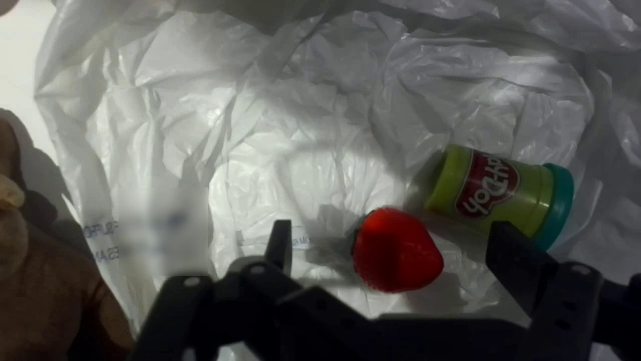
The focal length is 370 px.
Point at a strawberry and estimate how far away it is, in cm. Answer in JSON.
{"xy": [395, 250], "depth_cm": 18.3}
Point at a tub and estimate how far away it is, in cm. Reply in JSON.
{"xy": [501, 188], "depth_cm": 17.1}
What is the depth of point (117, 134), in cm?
18.5
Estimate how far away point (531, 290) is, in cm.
12.9
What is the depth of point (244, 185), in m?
0.221
